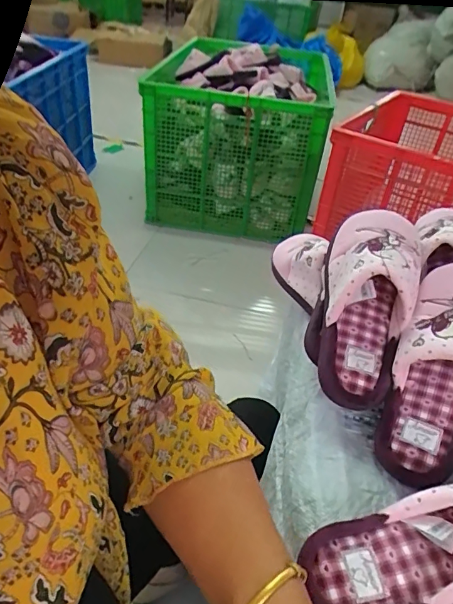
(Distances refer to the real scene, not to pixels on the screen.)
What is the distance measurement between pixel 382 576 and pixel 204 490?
0.552 feet

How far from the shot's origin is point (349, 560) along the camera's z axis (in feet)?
1.134

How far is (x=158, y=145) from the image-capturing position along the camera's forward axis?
1518 mm

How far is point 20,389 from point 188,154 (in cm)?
140.9

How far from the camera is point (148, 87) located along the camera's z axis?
1.354 m

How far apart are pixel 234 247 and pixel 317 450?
4.092 ft

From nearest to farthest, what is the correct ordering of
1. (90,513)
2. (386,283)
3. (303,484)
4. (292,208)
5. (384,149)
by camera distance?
(90,513)
(303,484)
(386,283)
(384,149)
(292,208)

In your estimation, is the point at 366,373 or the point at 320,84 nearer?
the point at 366,373

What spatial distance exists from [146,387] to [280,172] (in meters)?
1.317

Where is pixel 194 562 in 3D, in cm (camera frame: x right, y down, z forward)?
(-2.0, 15.9, 27.2)

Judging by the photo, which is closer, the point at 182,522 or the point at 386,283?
the point at 182,522

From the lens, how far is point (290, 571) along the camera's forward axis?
25.2 cm

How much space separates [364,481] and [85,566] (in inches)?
10.62

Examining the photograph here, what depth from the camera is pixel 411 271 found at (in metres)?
0.470

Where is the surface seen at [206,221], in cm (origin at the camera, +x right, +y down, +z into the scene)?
(-7.3, -29.9, 165.8)

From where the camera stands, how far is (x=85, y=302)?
0.247 meters

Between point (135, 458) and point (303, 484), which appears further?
point (303, 484)

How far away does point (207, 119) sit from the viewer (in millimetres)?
1424

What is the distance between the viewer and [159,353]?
1.083 ft

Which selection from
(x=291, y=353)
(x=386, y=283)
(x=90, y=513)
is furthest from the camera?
(x=291, y=353)

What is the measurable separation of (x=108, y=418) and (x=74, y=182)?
0.169 metres

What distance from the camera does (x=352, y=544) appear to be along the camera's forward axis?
356 millimetres

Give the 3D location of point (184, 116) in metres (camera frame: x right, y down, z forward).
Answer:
(-0.136, -0.596, 1.440)
